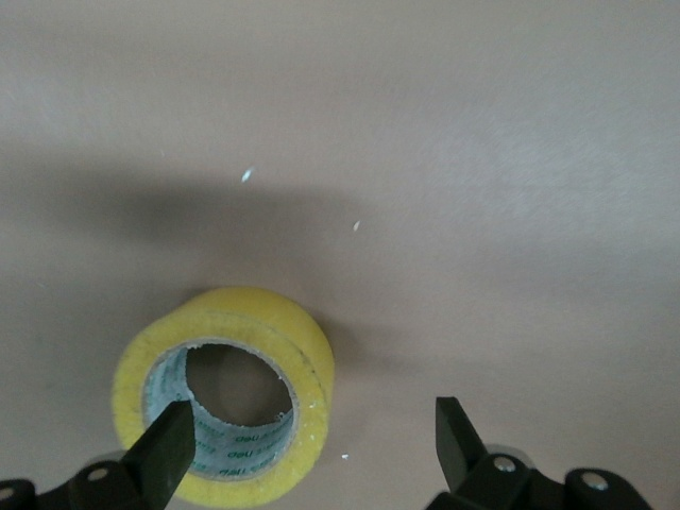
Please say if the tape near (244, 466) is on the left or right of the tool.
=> Going by the photo, left.
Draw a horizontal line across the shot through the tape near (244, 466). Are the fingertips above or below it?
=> In the shot, the fingertips are above the tape near (244, 466).
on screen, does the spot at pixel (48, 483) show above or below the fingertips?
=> In the photo, the spot at pixel (48, 483) is below the fingertips.
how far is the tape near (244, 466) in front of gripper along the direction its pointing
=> Close to 47mm.
